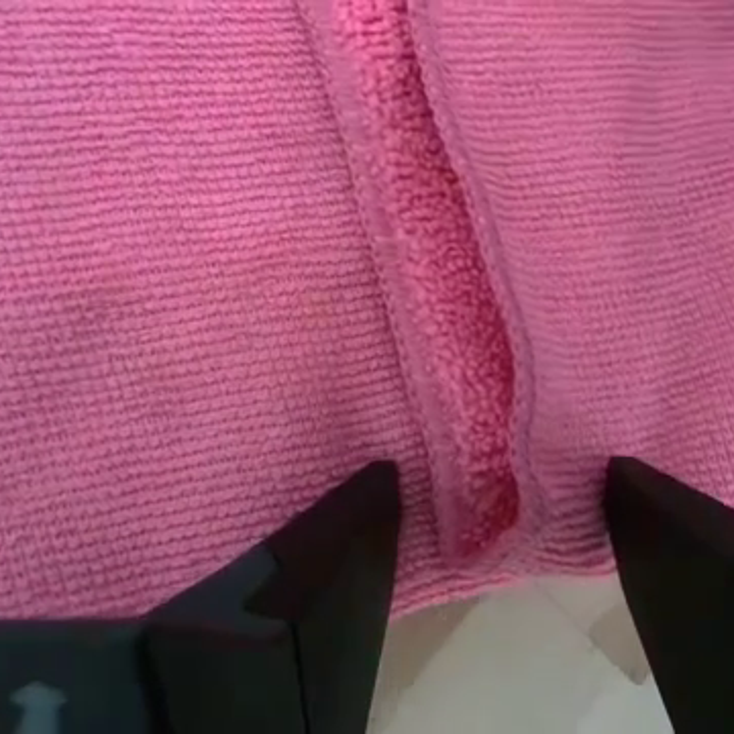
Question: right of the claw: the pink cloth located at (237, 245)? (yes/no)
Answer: no

